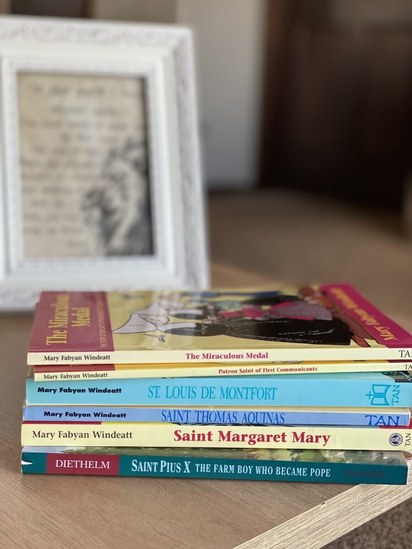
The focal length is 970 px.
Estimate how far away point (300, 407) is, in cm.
50.6
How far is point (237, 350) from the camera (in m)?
0.495
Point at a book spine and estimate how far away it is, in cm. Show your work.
Pixel: (211, 467)
Endpoints: (21, 461), (406, 475)
Size in pixels = √((406 − 21)² + (475 − 461)²) = 385 px
Actual size ≈ 20.0 cm
Distance = focal length × actual size ÷ size in pixels = 970 × 20.0 ÷ 385 = 50.4 cm
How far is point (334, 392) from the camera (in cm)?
50.3
